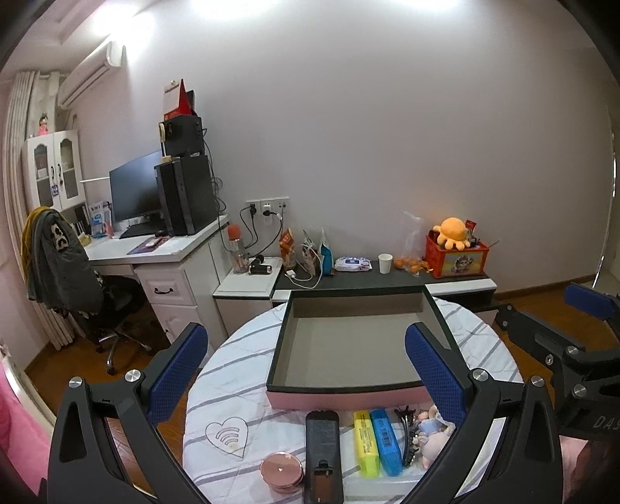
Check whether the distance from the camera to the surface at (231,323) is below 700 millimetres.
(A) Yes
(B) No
(B) No
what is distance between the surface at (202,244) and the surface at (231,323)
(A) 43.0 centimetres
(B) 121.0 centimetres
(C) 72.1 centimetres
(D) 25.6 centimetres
(A) 43.0 centimetres
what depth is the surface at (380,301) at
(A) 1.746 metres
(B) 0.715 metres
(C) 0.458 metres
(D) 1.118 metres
(C) 0.458 metres
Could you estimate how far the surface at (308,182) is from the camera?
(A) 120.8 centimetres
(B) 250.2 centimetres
(A) 120.8 centimetres
